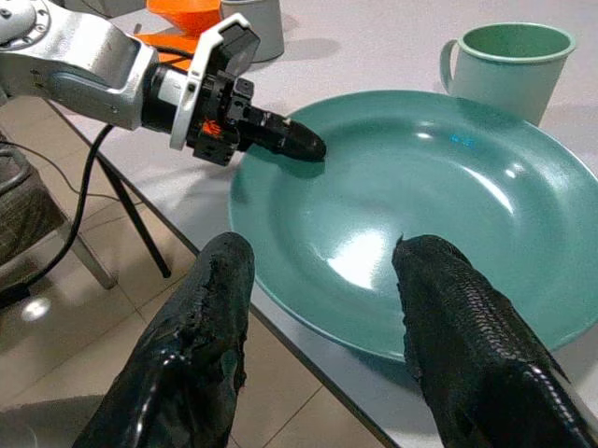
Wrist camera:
Depth reading at pixel 571,279, in metres? No need to be exact. Use a full sentence. Answer: The distance from the camera to pixel 571,279 comes out to 0.20 metres.
From where this photo was taken, how far away is pixel 183,133, in metres? No need to be exact. Tell me briefly. Answer: The distance from the camera to pixel 183,133 is 0.25 metres.
What's the depth to pixel 398,231, in metres? No need to be exact. Tell me briefly. Answer: Pixel 398,231 sits 0.25 metres from the camera.
Pick the nearer of pixel 294,63 and pixel 295,216. Use a full sentence. Answer: Out of pixel 294,63 and pixel 295,216, closest to the camera is pixel 295,216.
How far from the camera would you say pixel 186,221 is, in metres? No need to be exact. Tell me briefly. Answer: Pixel 186,221 has a depth from the camera of 0.30 metres.
What's the camera's distance to pixel 461,222, in metres? No need to be exact. Tell me briefly. Answer: Along the camera's viewing axis, pixel 461,222 is 0.25 metres out.
Say how far pixel 183,133 is from pixel 295,216. [metres] No need to be exact. Use a full sentence. Answer: Measured point to point, pixel 183,133 and pixel 295,216 are 0.09 metres apart.
